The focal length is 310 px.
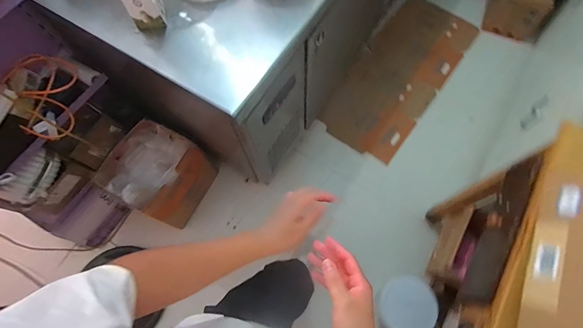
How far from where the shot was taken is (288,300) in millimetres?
900

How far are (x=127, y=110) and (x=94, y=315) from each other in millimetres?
1118

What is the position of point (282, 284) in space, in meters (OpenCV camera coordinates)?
(-0.024, 0.361, 0.919)

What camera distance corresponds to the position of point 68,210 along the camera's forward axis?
116.7cm

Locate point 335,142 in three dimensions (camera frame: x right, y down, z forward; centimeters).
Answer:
(21.7, -10.8, 149.8)

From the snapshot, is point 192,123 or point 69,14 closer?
point 69,14

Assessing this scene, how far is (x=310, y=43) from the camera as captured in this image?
0.868 m

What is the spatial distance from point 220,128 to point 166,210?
46.7 centimetres

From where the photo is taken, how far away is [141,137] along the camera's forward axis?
116.0 cm

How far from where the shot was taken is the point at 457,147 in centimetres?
147.5

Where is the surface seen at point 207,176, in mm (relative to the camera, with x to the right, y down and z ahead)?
(-348, 53, 1305)

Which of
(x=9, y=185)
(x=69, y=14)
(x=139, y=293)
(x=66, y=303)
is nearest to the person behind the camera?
(x=66, y=303)

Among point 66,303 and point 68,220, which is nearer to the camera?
point 66,303

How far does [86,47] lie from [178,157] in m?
0.445

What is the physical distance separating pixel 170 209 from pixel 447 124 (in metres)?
1.366

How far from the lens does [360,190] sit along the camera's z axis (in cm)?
145.1

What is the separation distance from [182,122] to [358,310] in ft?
4.097

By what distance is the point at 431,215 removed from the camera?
50.34 inches

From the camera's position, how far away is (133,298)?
1.196ft

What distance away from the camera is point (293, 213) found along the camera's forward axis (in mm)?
465

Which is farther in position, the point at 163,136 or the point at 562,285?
the point at 163,136

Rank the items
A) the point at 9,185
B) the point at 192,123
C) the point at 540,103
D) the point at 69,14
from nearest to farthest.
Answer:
the point at 69,14, the point at 9,185, the point at 540,103, the point at 192,123

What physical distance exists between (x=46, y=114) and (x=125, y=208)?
1.797 ft
